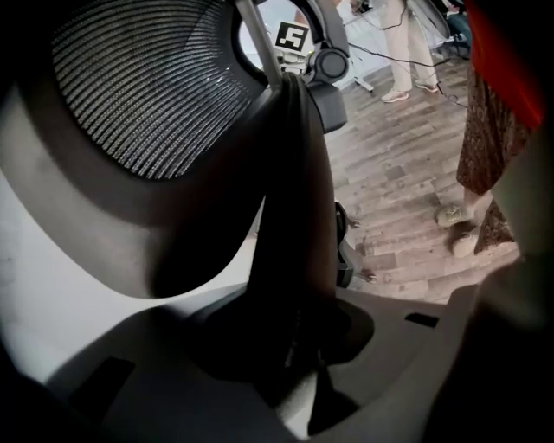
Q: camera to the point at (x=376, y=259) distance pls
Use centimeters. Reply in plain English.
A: In this image, the depth of the point at (x=376, y=259) is roughly 73.6 cm.
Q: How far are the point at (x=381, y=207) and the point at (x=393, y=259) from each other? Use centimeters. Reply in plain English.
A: The direct distance between the point at (x=381, y=207) and the point at (x=393, y=259) works out to 37.0 cm.
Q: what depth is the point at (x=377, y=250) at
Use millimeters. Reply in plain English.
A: The point at (x=377, y=250) is at a depth of 748 mm.
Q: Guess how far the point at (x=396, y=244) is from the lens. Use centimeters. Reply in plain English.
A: The distance between the lens and the point at (x=396, y=244) is 66.3 cm.
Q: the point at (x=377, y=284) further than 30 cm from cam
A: yes
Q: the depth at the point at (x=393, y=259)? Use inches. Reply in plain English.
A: The point at (x=393, y=259) appears at a camera distance of 25.7 in.
